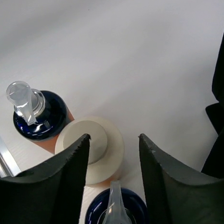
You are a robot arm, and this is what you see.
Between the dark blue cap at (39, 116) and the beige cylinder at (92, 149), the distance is 6.0 cm.
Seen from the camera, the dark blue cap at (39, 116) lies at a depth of 17.6 cm.
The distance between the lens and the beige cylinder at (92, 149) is 16.1 cm.
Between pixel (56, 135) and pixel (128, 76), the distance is 21.7 cm.
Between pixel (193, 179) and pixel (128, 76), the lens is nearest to pixel (193, 179).
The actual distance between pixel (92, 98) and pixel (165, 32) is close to 22.3 cm.
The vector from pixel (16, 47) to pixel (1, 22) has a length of 8.8 cm.
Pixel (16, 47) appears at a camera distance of 40.5 cm.
